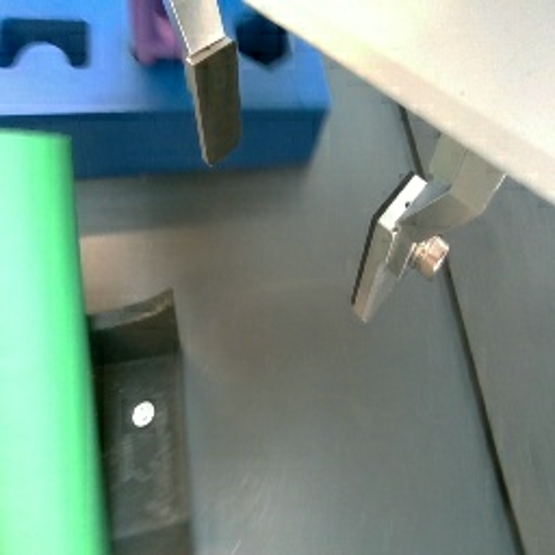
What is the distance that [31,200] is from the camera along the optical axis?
0.12 meters

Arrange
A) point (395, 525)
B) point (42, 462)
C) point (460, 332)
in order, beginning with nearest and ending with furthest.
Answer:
point (42, 462) < point (395, 525) < point (460, 332)

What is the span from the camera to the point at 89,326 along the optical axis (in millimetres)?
154

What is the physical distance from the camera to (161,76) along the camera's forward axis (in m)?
0.21

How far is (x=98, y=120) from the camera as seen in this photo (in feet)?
0.67

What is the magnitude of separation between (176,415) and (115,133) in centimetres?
13.8

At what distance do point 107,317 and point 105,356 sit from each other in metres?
0.04

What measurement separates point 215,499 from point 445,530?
149mm

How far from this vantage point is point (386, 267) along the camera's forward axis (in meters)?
0.12

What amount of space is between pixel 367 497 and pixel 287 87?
0.21 m

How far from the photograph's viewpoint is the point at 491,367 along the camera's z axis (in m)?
0.24

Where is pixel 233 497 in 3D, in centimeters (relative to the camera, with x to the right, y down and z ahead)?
(-2.2, 9.7, 19.8)

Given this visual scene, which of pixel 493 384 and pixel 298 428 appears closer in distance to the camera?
pixel 298 428

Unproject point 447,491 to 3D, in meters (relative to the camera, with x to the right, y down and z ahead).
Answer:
(0.118, 0.107, 0.224)

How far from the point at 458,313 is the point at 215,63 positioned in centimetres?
23.3

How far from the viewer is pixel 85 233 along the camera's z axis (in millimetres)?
227

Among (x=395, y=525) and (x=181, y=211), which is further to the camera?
(x=181, y=211)

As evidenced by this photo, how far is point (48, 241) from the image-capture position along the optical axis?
4.81 inches

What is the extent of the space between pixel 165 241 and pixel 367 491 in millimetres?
183

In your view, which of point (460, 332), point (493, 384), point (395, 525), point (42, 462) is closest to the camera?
point (42, 462)

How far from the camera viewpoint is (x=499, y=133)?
74 millimetres

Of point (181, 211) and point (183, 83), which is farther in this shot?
point (181, 211)

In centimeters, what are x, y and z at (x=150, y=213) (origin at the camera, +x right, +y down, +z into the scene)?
(-8.6, -3.4, 24.1)
